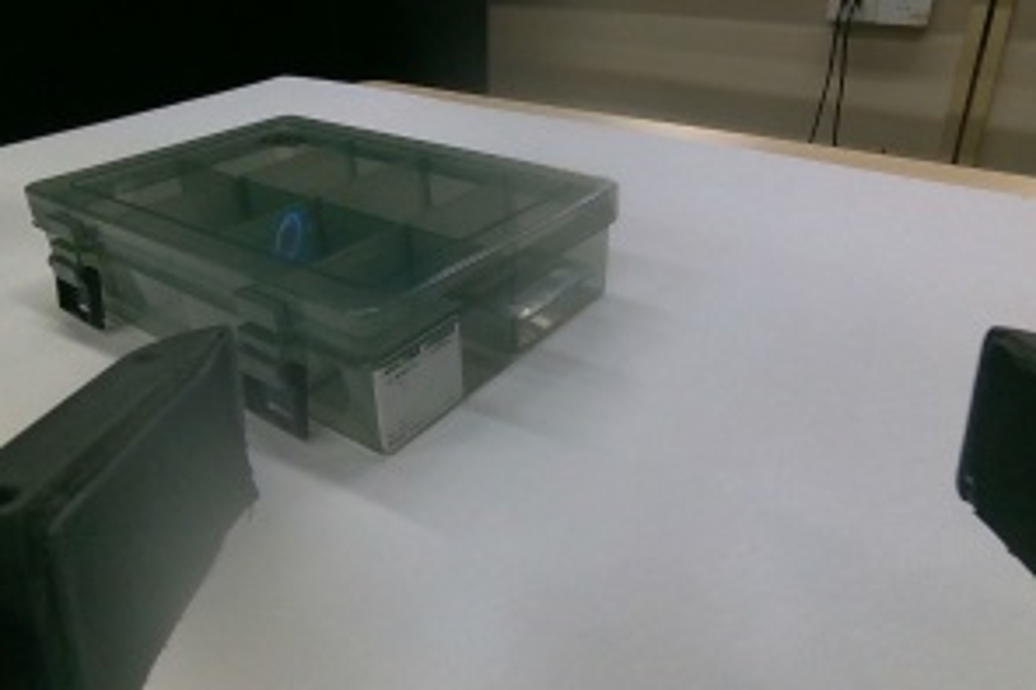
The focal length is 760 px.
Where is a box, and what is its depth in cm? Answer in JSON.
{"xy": [278, 260], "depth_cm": 23.1}
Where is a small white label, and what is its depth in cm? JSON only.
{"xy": [421, 380], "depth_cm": 22.3}
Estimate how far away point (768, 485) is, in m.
0.21
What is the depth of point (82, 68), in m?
0.82
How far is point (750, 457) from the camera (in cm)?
21.9
